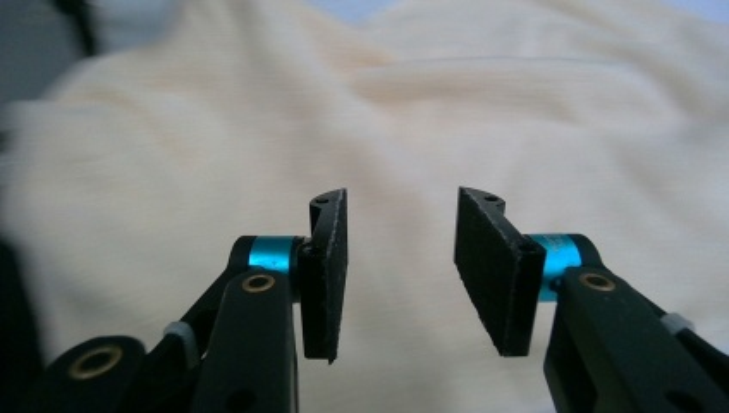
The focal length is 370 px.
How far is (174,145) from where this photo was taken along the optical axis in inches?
9.63

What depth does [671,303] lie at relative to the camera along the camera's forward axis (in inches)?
6.49

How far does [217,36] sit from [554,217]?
30.1 cm

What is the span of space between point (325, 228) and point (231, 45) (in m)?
0.284

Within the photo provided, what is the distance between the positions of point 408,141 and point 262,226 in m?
0.100

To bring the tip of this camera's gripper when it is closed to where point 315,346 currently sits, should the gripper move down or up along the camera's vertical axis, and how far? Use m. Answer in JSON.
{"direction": "down", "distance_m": 0.021}

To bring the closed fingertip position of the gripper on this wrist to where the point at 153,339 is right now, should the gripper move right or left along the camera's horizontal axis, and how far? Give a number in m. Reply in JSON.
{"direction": "left", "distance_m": 0.105}

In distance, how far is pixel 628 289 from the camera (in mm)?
68

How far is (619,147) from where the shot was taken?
0.217 m

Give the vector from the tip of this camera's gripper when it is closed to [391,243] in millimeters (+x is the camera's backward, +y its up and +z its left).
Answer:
(-78, -10, -5)

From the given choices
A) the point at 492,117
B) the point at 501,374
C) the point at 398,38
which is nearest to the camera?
the point at 501,374

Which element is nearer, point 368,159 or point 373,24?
point 368,159

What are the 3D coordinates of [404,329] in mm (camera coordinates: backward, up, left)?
(-165, -54, -19)

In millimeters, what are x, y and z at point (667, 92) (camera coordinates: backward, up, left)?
(-238, 74, -196)

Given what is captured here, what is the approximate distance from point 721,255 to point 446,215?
131 mm

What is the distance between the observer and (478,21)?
307 mm

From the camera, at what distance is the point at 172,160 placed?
23.6cm

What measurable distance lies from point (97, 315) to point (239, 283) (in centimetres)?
16.0

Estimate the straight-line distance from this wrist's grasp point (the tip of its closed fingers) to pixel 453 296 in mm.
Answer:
76

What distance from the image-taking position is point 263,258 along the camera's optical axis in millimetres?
77

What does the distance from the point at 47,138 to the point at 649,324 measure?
34.2 centimetres

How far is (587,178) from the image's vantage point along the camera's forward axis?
206 millimetres

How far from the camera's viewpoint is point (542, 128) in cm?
22.9

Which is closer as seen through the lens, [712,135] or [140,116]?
[712,135]

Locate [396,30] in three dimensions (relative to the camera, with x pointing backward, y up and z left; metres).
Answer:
(-0.305, 0.145, -0.027)

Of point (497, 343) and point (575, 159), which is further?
point (575, 159)

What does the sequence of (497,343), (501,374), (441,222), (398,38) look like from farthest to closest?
(398,38) > (441,222) > (501,374) > (497,343)
